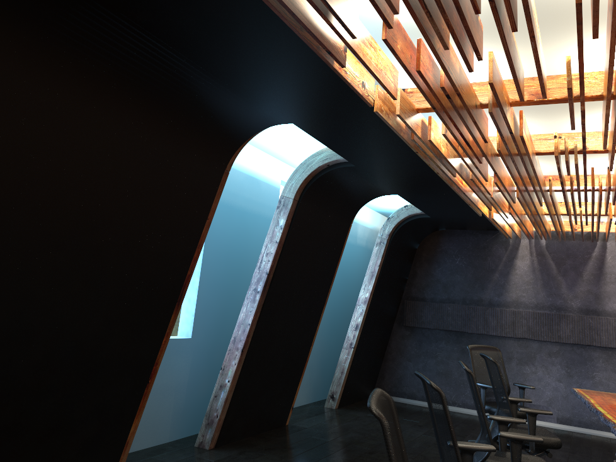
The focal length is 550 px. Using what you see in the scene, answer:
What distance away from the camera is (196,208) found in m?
4.74

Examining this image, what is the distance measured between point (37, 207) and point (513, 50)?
2.98 meters

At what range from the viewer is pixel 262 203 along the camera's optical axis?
7.82m

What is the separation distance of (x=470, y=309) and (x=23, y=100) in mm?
8421

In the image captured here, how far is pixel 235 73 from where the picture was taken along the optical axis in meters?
3.68

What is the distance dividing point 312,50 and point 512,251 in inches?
298

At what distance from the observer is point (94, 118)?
358 centimetres

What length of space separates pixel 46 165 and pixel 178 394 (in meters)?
3.71

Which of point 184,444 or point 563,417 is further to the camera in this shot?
point 563,417

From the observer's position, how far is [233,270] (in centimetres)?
725

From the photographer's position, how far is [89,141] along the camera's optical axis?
3612 millimetres

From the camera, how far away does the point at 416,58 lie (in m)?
3.21

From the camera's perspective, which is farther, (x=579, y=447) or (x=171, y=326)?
(x=579, y=447)

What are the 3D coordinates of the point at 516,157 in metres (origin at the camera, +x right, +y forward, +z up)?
(1.90, 4.97, 0.66)

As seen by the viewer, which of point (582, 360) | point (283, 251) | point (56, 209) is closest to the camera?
point (56, 209)

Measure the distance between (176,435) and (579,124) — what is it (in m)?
5.40

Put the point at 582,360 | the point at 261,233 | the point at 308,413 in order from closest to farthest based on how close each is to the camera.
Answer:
1. the point at 261,233
2. the point at 308,413
3. the point at 582,360

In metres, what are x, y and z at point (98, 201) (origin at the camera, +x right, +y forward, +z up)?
(-1.45, 3.84, 0.21)

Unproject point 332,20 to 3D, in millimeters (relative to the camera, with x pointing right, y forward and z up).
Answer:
(120, 2618, 1037)

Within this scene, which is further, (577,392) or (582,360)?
(582,360)

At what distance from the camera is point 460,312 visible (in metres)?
10.0

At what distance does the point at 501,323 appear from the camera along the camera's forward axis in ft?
31.8

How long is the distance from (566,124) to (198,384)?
498 cm
